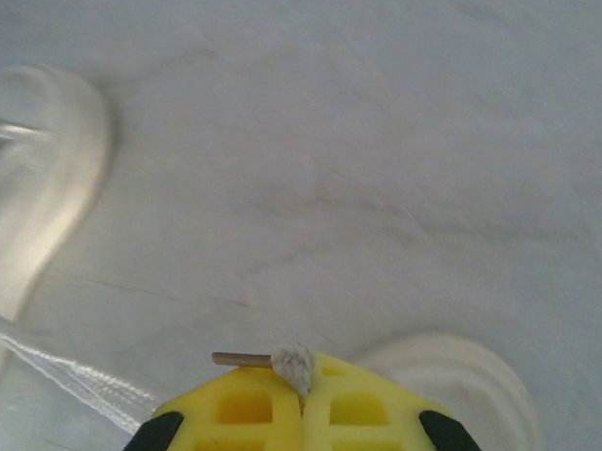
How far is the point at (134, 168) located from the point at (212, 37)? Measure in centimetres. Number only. 11.4
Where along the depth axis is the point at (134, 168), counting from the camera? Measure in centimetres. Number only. 26.5
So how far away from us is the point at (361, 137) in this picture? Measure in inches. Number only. 9.7
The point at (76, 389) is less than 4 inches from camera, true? No.
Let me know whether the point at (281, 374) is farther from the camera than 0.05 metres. Yes.
